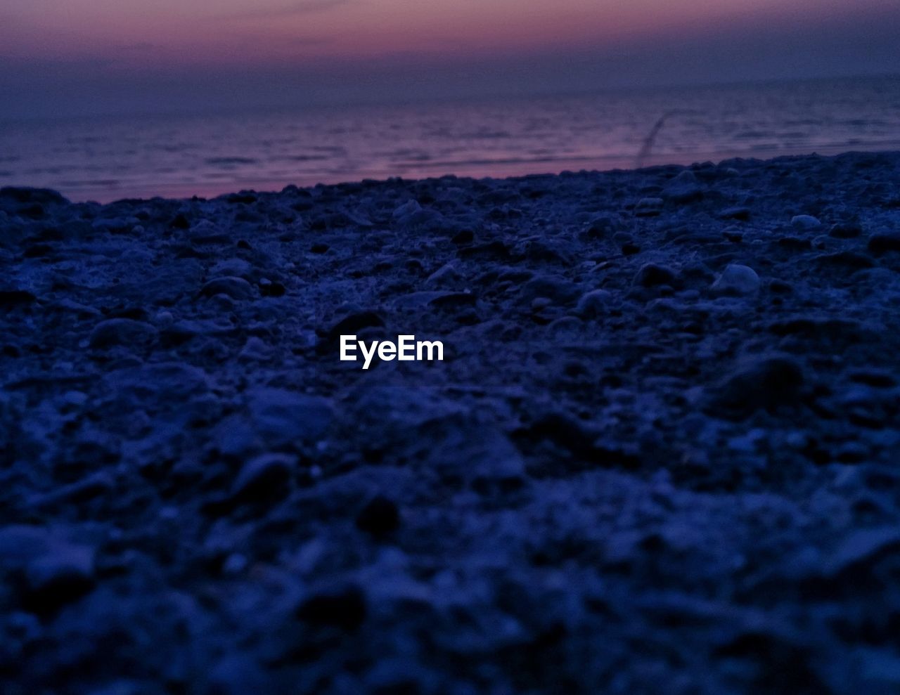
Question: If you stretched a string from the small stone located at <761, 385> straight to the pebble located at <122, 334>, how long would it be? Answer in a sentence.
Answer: A string stretched from the small stone located at <761, 385> to the pebble located at <122, 334> would measure 14.2 in.

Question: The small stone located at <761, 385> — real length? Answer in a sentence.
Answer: In real life, the small stone located at <761, 385> is about 1.7 in long.

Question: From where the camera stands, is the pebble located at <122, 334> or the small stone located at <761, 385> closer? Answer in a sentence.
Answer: Measured from the camera, the closer of the pebble located at <122, 334> and the small stone located at <761, 385> is the small stone.

